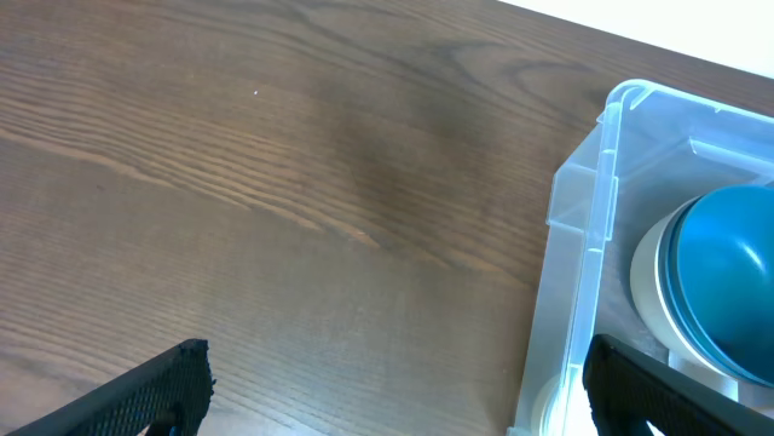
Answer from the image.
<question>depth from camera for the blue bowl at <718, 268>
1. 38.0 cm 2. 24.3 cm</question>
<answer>1. 38.0 cm</answer>
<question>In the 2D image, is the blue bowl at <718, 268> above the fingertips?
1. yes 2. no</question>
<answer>1. yes</answer>
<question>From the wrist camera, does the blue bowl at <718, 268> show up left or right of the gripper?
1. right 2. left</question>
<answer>1. right</answer>
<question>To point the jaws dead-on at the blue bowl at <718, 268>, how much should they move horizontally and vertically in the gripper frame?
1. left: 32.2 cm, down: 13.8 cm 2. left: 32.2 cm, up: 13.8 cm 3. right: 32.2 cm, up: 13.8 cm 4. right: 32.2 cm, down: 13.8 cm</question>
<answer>4. right: 32.2 cm, down: 13.8 cm</answer>
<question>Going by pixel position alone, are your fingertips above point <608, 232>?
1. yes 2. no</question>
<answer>2. no</answer>
